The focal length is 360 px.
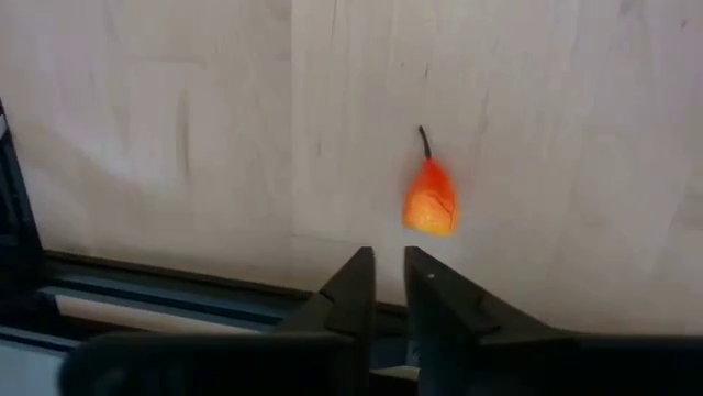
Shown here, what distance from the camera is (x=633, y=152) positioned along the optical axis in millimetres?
161

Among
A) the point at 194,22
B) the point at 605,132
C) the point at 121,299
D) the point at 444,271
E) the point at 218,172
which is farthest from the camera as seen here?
the point at 121,299

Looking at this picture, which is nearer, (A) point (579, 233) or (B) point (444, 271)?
(B) point (444, 271)

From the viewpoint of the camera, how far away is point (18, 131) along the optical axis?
0.229m

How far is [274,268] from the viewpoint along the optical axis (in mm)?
222

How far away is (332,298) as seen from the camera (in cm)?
7.0

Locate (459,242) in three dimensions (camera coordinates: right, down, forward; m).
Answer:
(0.058, 0.023, 0.192)

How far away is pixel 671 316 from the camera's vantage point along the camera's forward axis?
0.181m

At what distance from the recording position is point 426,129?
17.7 cm

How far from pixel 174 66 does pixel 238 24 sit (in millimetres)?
46

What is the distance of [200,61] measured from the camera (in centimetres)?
18.9

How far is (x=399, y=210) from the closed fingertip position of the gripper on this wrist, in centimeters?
8.6

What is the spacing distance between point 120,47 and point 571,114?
23.8cm

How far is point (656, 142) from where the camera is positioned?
6.21 inches

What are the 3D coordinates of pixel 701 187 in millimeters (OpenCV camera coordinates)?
(159, -6, 160)

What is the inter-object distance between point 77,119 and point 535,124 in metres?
0.263

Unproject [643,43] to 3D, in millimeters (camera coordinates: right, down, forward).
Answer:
(122, -66, 147)

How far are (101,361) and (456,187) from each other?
0.169 m

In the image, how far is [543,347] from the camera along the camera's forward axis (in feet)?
0.130

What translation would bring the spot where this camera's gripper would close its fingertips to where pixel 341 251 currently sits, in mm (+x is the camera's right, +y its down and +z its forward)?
(-18, 11, 99)

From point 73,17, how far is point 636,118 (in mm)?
294

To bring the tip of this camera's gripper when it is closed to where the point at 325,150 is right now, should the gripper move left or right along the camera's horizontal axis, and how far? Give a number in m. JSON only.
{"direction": "left", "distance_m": 0.025}

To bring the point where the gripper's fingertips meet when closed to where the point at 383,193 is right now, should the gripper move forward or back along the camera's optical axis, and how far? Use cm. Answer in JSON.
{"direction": "forward", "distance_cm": 8.2}

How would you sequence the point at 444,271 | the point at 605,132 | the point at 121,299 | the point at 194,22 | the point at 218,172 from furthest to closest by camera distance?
the point at 121,299
the point at 218,172
the point at 194,22
the point at 605,132
the point at 444,271

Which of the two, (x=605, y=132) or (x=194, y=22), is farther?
(x=194, y=22)

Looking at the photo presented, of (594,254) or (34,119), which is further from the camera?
(34,119)

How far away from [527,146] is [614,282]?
86 millimetres
